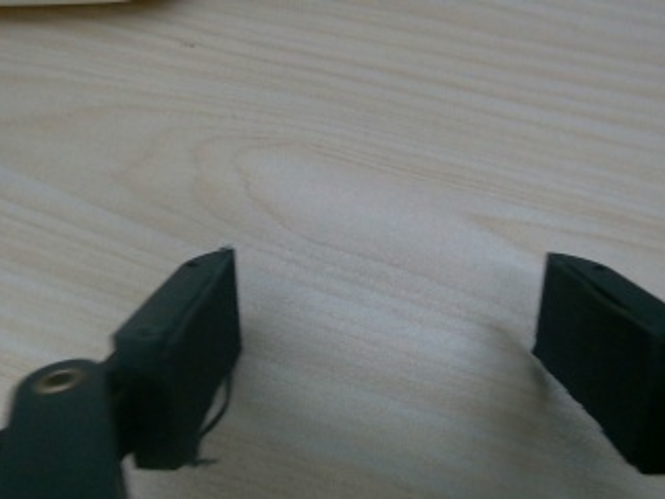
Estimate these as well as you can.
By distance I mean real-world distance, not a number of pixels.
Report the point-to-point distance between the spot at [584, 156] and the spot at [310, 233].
0.089 m
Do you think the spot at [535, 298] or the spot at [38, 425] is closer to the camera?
the spot at [38, 425]
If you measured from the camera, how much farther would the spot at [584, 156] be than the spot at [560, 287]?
0.053 m
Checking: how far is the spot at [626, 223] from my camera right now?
0.125 m
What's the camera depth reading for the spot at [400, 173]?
0.131 m
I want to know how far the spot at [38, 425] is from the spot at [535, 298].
0.105 m
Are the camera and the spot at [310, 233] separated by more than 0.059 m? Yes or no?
yes
